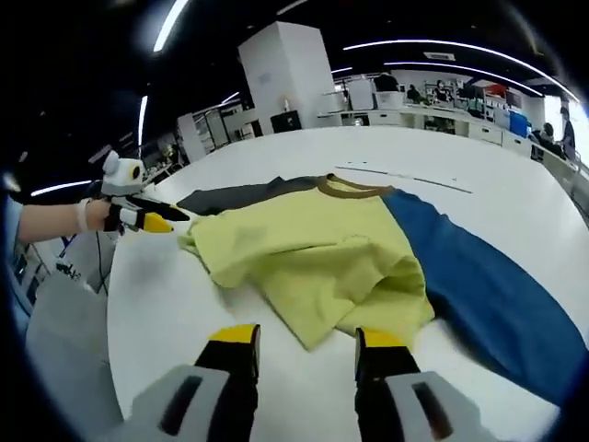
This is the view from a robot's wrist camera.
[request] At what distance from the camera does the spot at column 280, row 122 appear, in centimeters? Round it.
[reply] 236 cm.
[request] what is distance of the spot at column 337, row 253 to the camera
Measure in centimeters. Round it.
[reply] 15 cm.
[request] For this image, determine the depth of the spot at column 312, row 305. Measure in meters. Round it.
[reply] 0.15 m.
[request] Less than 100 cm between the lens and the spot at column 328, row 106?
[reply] No.
